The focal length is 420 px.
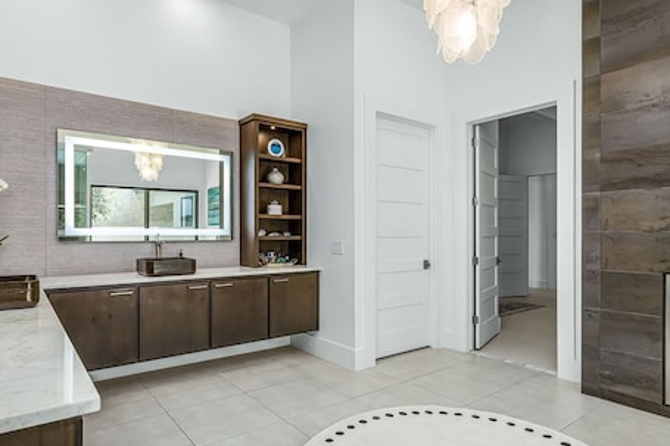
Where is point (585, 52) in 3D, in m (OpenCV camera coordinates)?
(2.07, -1.41, 3.55)

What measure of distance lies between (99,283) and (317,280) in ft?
6.64

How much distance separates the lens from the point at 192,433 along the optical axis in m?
2.69

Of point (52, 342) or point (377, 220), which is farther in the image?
point (377, 220)

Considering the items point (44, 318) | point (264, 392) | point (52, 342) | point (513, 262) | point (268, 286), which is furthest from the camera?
point (513, 262)

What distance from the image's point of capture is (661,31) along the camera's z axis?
3.10 m

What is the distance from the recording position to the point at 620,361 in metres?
3.27

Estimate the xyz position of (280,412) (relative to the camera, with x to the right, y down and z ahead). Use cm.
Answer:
(-39, 135, 301)

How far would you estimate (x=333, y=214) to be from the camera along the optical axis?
167 inches

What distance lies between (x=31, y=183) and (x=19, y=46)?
1.09m

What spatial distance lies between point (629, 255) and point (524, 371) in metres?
1.41

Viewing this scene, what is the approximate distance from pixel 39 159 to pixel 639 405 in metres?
4.99

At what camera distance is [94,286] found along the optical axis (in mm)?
3095

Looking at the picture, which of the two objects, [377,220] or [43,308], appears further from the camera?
[377,220]

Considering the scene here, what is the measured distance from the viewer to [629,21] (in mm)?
3275

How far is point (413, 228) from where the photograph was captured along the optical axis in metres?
4.64

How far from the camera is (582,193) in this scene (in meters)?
3.50

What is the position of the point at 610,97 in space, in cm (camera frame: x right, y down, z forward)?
(215, -98, 336)

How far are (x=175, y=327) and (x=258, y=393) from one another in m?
0.87

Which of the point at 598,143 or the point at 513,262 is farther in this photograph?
the point at 513,262

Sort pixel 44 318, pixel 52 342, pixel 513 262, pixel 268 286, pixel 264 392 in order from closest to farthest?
1. pixel 52 342
2. pixel 44 318
3. pixel 264 392
4. pixel 268 286
5. pixel 513 262

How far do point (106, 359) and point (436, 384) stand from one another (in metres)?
2.64

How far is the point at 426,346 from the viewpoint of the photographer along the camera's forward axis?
15.6 feet
